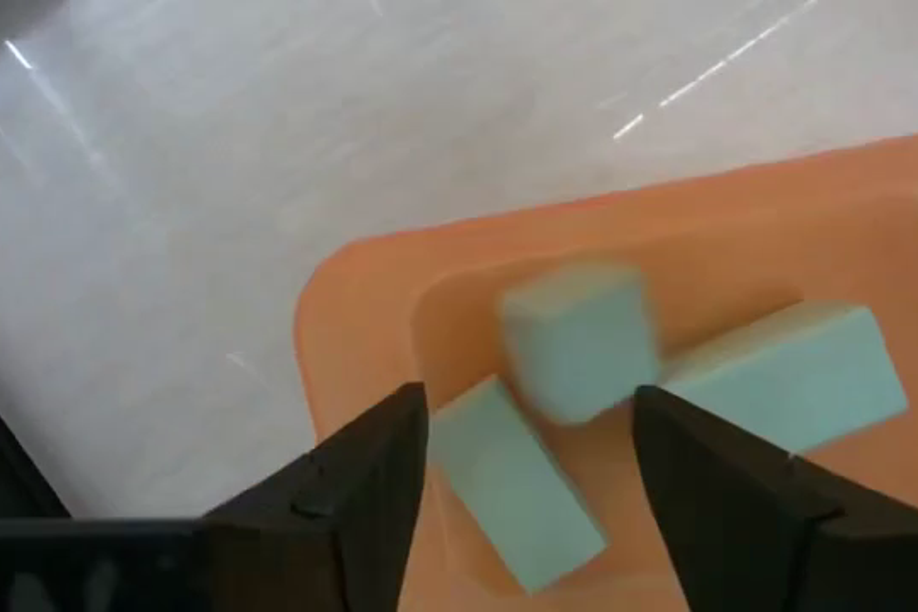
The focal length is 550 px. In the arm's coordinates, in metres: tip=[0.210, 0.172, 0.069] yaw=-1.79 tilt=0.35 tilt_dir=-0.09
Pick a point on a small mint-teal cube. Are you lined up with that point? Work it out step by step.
Small mint-teal cube: pixel (582, 340)
Going straight down, the gripper lands at: (528, 382)
Gap right in the picture ≈ 0.014 m
Gap up in the picture ≈ 0.011 m
Picture right, in the arm's axes = (cos(yaw), sin(yaw)) = (cos(-1.79), sin(-1.79)) = (-0.217, -0.976)
Picture up, in the arm's axes = (-sin(yaw), cos(yaw)) = (0.976, -0.217)
Move = gap right × picture right + gap up × picture up = 0.014 × (-0.217, -0.976) + 0.011 × (0.976, -0.217) = (0.008, -0.016) m
New position = tip + move = (0.210, 0.172) + (0.008, -0.016) = (0.218, 0.156) m
Distance to move = √(0.008² + (-0.016)²) = 0.018 m
Lined up (within 0.02 m)? 0.018 < 0.02, so yes
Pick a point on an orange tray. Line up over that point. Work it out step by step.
Orange tray: pixel (876, 223)
Going straight down, the gripper lands at: (528, 382)
Gap right in the picture ≈ 0.107 m
Gap up in the picture ≈ 0.045 m
Picture right, in the arm's axes = (cos(yaw), sin(yaw)) = (cos(-1.79), sin(-1.79)) = (-0.217, -0.976)
Picture up, in the arm's axes = (-sin(yaw), cos(yaw)) = (0.976, -0.217)
Move = gap right × picture right + gap up × picture up = 0.107 × (-0.217, -0.976) + 0.045 × (0.976, -0.217) = (0.021, -0.114) m
New position = tip + move = (0.210, 0.172) + (0.021, -0.114) = (0.231, 0.058) m
Distance to move = √(0.021² + (-0.114)²) = 0.116 m
Lined up already (within 0.02 m)? 0.116 ≥ 0.02, so no
